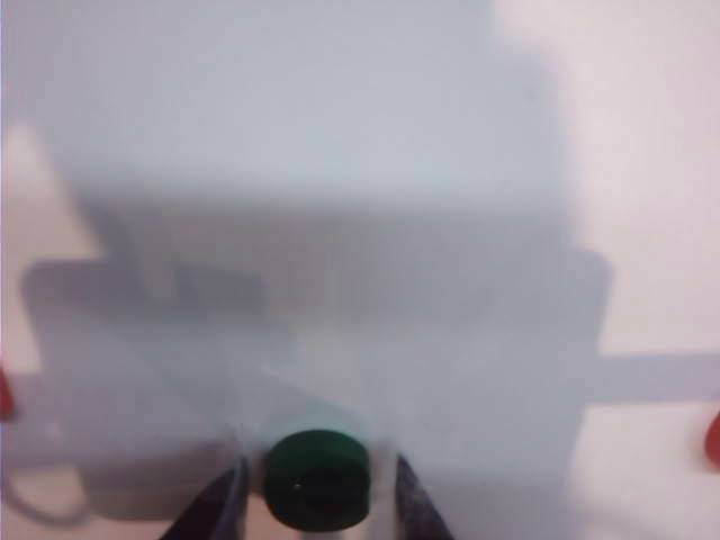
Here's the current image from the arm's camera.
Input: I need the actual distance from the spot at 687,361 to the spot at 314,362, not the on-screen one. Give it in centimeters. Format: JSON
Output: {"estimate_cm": 7.6}
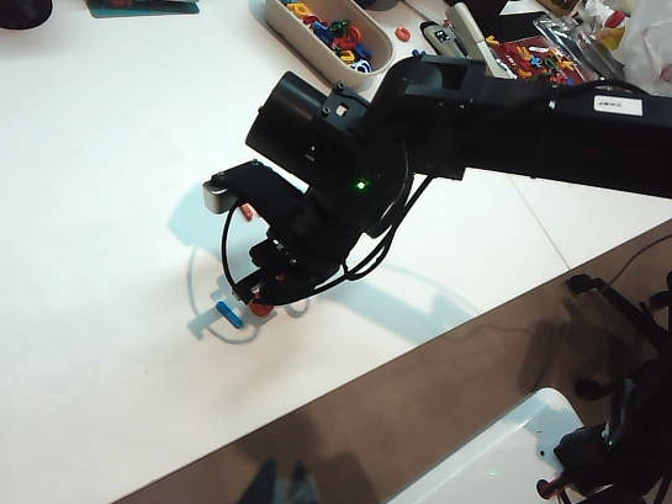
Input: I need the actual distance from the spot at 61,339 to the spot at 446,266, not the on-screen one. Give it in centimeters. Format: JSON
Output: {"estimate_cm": 42.7}
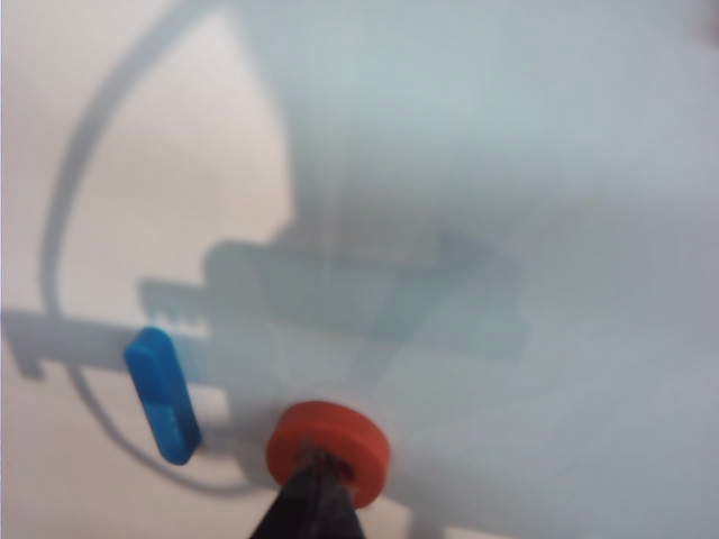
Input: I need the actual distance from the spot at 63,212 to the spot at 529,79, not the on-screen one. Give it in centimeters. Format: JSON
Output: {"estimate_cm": 7.5}
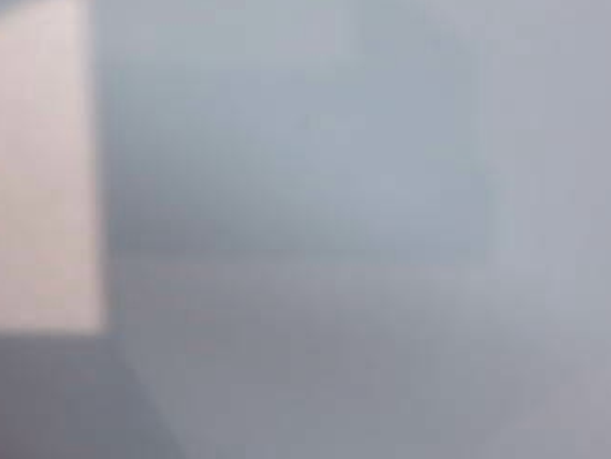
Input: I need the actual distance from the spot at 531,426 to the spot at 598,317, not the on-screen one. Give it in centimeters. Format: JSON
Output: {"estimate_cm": 1.4}
